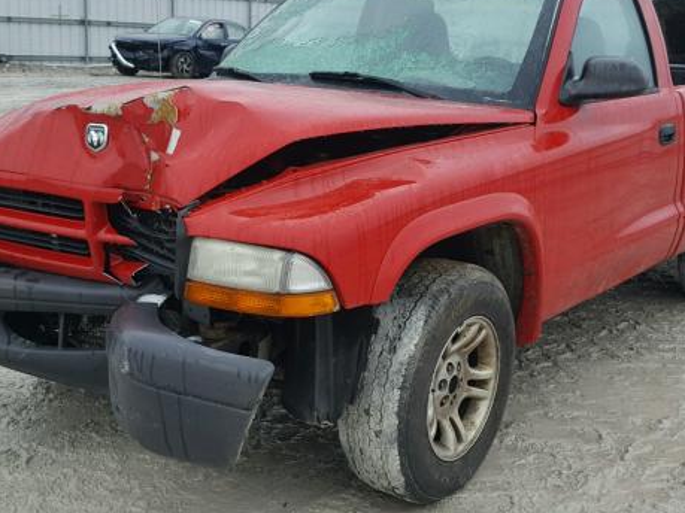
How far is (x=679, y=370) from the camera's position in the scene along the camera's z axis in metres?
4.35

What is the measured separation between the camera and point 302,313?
98.6 inches

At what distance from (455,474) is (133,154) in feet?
4.71

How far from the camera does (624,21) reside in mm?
4242

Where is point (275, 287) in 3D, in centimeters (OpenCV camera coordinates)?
(-18, 8, 247)

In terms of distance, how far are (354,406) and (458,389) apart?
1.56 feet

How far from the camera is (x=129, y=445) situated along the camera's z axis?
345 cm

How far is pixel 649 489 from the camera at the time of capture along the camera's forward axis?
126 inches

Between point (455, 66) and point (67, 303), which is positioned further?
point (455, 66)

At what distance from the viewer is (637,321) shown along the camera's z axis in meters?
5.11

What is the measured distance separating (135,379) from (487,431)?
1.30 meters

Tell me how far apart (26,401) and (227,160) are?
173cm

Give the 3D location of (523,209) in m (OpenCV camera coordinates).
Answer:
(0.61, -0.16, 3.20)

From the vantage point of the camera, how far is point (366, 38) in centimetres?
385

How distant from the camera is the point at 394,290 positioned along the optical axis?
2.88 m

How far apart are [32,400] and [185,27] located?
61.8 feet

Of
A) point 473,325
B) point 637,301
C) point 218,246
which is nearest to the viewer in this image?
point 218,246

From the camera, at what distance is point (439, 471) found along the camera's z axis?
2987 millimetres

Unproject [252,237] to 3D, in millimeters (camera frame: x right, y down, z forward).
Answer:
(-235, -49, 2486)

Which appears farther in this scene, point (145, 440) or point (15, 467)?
point (15, 467)

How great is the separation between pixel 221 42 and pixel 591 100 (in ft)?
61.0

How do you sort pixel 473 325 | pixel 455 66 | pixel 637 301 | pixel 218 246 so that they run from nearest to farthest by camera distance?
pixel 218 246 < pixel 473 325 < pixel 455 66 < pixel 637 301

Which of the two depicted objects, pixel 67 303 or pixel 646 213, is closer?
pixel 67 303
